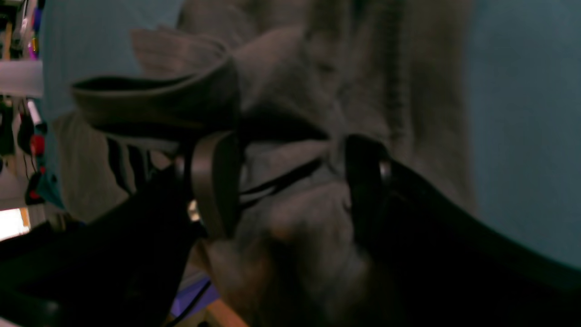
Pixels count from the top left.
Could you estimate how far pixel column 578, row 236 is from the camera, in inches? 2.9
how far away is pixel column 491, row 191 from pixel column 565, row 230
Answer in inches. 0.8
how far between pixel column 510, row 28 and pixel column 544, row 162
Answer in inches. 1.8
How far away does pixel column 491, row 191 sit from the point where this was shot, in inches? 3.5
